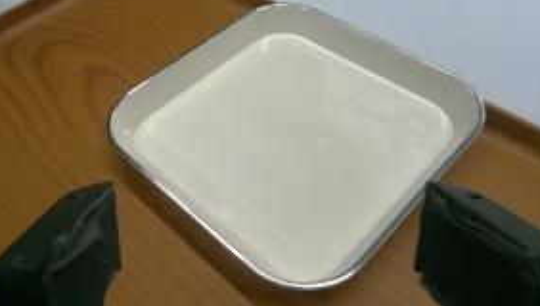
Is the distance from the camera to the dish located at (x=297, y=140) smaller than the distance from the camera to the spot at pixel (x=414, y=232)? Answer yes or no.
no
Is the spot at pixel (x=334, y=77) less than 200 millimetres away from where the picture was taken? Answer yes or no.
no
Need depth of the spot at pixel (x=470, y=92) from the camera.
22.3 centimetres
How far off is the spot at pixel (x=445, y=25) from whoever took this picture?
28.8 centimetres
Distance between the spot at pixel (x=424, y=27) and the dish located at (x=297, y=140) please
13.0 centimetres
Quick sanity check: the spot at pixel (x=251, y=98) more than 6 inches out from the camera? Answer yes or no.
yes
